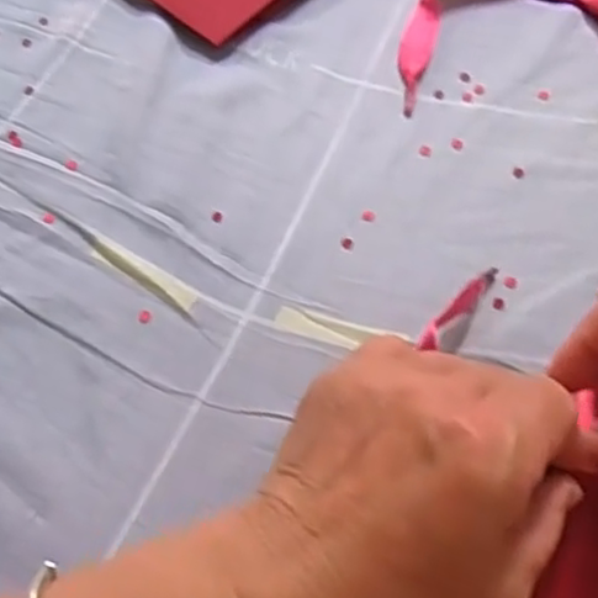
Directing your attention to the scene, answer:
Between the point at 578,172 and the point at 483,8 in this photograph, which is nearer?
the point at 578,172

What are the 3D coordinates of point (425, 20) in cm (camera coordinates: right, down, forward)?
(7.0, -15.7, 45.7)

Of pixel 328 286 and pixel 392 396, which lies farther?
pixel 328 286

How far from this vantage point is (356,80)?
44.4cm

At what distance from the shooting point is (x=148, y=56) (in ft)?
1.44

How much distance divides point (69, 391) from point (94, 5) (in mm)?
248

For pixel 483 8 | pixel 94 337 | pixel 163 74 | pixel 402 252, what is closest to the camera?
pixel 94 337

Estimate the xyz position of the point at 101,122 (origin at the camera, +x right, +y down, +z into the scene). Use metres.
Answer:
(-0.104, -0.094, 0.414)

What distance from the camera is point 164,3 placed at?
17.99 inches

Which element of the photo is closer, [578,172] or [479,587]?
[479,587]

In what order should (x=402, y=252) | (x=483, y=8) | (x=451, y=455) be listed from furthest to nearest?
(x=483, y=8) > (x=402, y=252) > (x=451, y=455)

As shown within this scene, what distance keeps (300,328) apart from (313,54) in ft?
0.57

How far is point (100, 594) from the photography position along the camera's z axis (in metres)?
0.24

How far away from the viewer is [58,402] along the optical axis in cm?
33.8

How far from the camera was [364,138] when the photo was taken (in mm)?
421

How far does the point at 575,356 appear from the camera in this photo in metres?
0.29

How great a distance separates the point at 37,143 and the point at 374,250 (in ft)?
0.60

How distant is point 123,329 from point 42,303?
0.04m

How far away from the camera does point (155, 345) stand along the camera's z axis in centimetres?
35.5

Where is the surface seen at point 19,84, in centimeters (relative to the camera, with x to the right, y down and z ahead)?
(-15.5, -11.9, 42.7)

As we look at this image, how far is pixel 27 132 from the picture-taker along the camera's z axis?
411 millimetres

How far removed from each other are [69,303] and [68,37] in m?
0.18

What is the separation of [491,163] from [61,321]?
226 millimetres
